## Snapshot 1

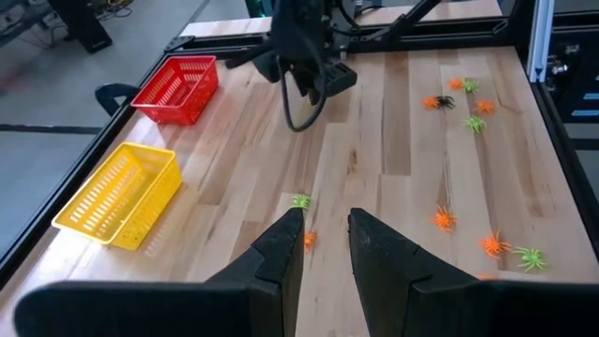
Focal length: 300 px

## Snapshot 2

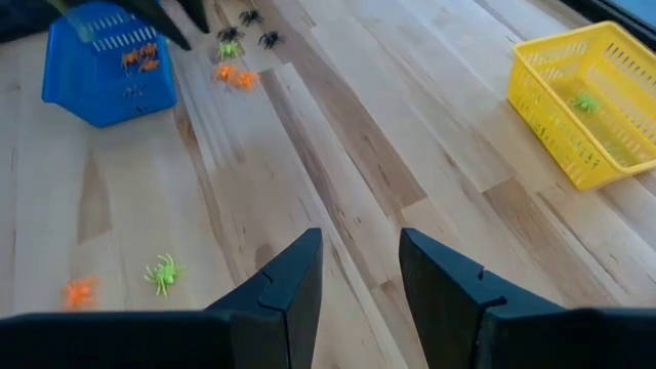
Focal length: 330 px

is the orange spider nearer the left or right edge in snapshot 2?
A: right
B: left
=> B: left
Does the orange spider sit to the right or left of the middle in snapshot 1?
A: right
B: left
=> A: right
